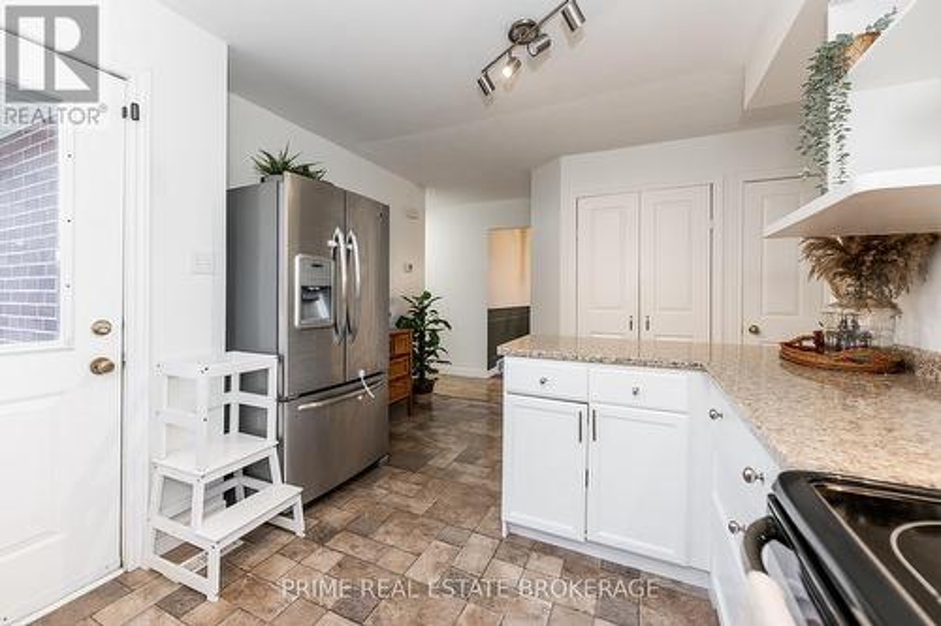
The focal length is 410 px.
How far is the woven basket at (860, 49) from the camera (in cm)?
121.1
